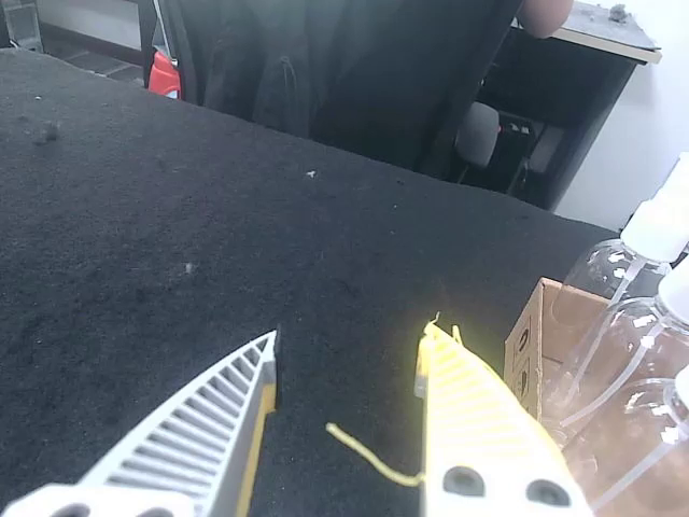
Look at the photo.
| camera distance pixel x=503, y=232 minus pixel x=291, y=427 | 6.3 inches |
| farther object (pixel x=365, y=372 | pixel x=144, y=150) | Pixel x=144, y=150 |
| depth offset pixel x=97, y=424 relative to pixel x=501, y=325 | -3.6 inches |
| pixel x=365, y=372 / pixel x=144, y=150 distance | 10.8 inches |
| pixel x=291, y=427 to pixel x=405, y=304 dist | 4.6 inches |
